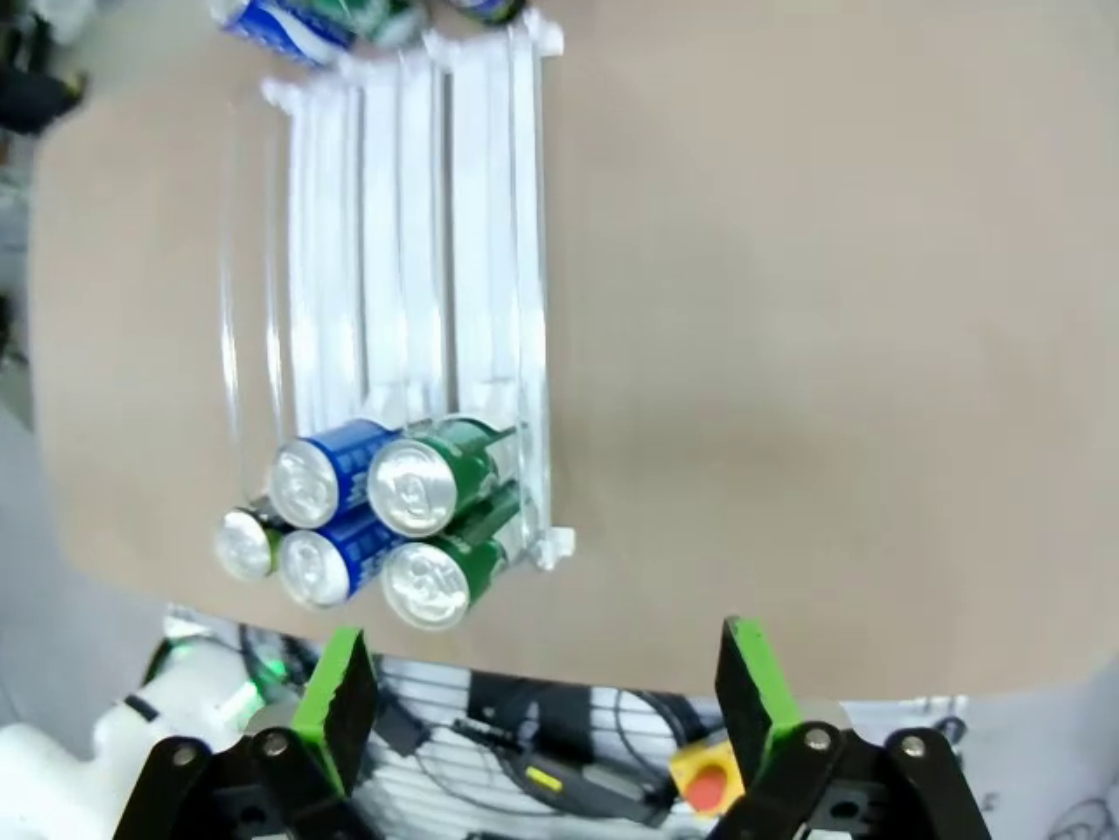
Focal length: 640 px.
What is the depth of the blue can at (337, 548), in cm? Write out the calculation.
Real size: about 4.4 cm
Edges: (329, 523), (354, 594)
Size in pixels = sqrt((354 - 329)^2 + (594 - 523)^2) = 75 px
Distance from the camera = focal length * real size / size in pixels = 640 * 4.4 / 75 = 37.5 cm
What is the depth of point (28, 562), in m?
2.165
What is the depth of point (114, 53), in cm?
151.3
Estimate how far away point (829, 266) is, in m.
0.376
